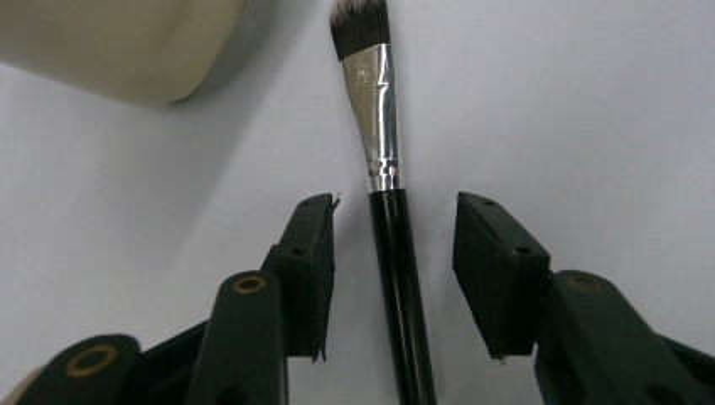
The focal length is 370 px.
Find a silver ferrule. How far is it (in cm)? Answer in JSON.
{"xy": [368, 70], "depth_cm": 11.6}
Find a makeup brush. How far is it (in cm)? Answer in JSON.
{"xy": [371, 93], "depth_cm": 11.6}
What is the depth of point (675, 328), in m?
0.11
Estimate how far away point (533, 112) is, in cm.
11.5
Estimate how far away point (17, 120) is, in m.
0.14
